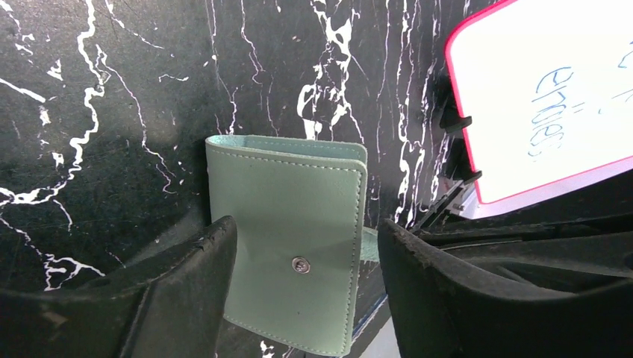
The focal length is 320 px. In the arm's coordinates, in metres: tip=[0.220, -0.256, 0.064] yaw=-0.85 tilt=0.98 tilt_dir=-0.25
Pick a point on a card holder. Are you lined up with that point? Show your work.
Card holder: pixel (289, 183)
Where the gripper would land if lowered straight down: (305, 220)
Error right in the picture ~ -0.010 m
Error up in the picture ~ 0.022 m
Picture right, in the arm's axes = (cos(yaw), sin(yaw)) = (cos(-0.85), sin(-0.85)) = (0.660, -0.751)
Picture up, in the arm's axes = (-sin(yaw), cos(yaw)) = (0.751, 0.660)
Move = error right * picture right + error up * picture up = -0.010 * (0.660, -0.751) + 0.022 * (0.751, 0.660) = (0.010, 0.022) m
Goal = tip + move = (0.220, -0.256) + (0.010, 0.022) = (0.230, -0.234) m
Length of the move = sqrt(0.010**2 + 0.022**2) = 0.024 m
Lined up (within 0.02 m)? 0.024 >= 0.02, so no
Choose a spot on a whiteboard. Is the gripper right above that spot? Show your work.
Whiteboard: pixel (539, 52)
Where the gripper would land if lowered straight down: (305, 220)
Error right in the picture ~ 0.307 m
Error up in the picture ~ 0.072 m
Picture right, in the arm's axes = (cos(yaw), sin(yaw)) = (cos(-0.85), sin(-0.85)) = (0.660, -0.751)
Picture up, in the arm's axes = (-sin(yaw), cos(yaw)) = (0.751, 0.660)
Move = error right * picture right + error up * picture up = 0.307 * (0.660, -0.751) + 0.072 * (0.751, 0.660) = (0.257, -0.183) m
Goal = tip + move = (0.220, -0.256) + (0.257, -0.183) = (0.477, -0.439) m
Length of the move = sqrt(0.257**2 + (-0.183)**2) = 0.315 m
Lined up (within 0.02 m)? 0.315 >= 0.02, so no
